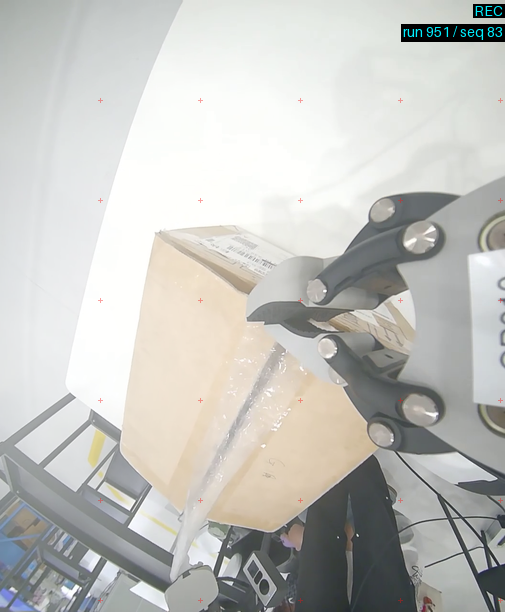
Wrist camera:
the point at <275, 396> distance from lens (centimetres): 18.3
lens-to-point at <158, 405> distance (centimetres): 22.1
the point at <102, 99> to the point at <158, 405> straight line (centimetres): 120.5
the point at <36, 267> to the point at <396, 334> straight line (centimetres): 169.9
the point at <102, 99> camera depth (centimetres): 80.8
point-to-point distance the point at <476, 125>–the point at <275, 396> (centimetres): 33.0
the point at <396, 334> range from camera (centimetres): 18.4
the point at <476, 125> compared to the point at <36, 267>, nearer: point at <476, 125>
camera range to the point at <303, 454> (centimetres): 20.9
